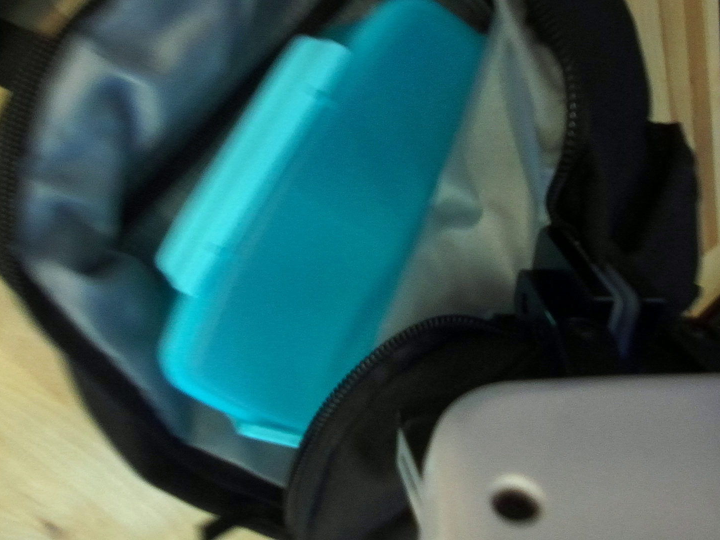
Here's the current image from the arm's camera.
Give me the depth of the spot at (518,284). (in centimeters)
13.5 centimeters
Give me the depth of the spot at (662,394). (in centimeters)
8.7 centimeters
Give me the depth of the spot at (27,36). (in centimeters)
21.1 centimeters
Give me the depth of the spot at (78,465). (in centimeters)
29.2 centimeters
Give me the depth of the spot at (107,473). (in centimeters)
30.2 centimeters
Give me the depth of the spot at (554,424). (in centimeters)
8.2 centimeters
